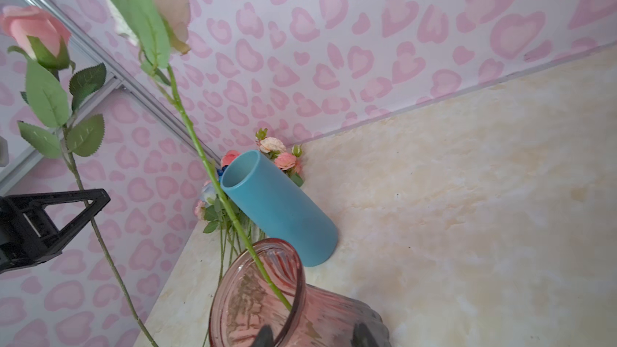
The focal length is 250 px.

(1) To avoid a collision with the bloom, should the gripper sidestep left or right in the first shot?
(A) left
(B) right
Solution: B
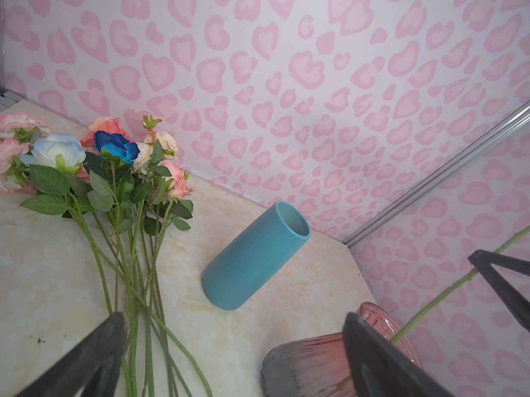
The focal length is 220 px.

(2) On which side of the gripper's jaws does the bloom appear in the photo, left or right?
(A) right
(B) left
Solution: B
